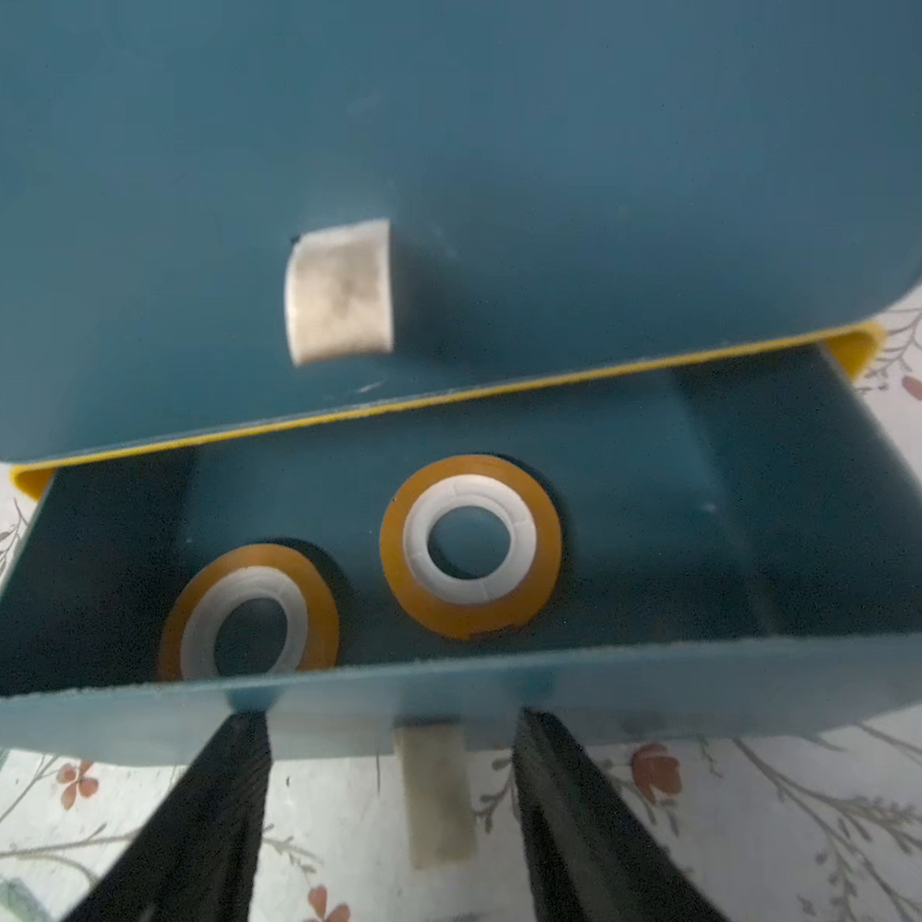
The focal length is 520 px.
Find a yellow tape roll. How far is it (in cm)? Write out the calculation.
Location: (454, 606)
Edge pixels: (384, 569), (559, 521)
Span in the image = √((559 - 384)² + (569 - 521)²) = 181 px
Actual span ≈ 5.5 cm
Distance = focal length × actual span / span in the image = 520 × 5.5 / 181 = 15.8 cm
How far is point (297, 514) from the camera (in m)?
0.18
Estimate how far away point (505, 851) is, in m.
0.13
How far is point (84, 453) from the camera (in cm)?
11.5
